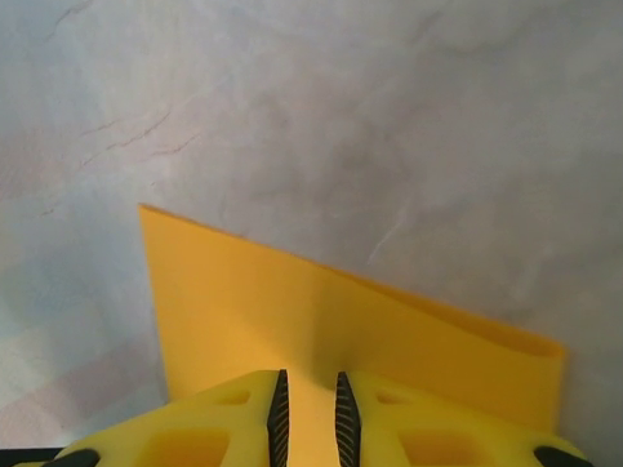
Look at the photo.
the surface at (415, 199) distance from lens (inches) = 3
farther object (the surface at (363, 169) | the surface at (288, 319)) = surface at (288, 319)
nearest to cam (the surface at (54, 218)|the surface at (249, 319)) = surface at (249, 319)
camera range to the surface at (510, 289) (inches) = 3
